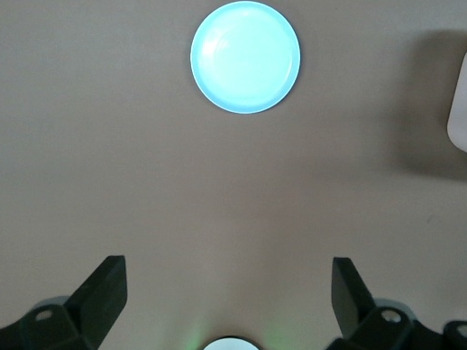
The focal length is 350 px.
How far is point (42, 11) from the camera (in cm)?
60.1
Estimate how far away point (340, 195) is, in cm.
65.1
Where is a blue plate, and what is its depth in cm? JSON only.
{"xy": [244, 55], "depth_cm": 59.7}
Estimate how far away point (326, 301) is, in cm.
69.9
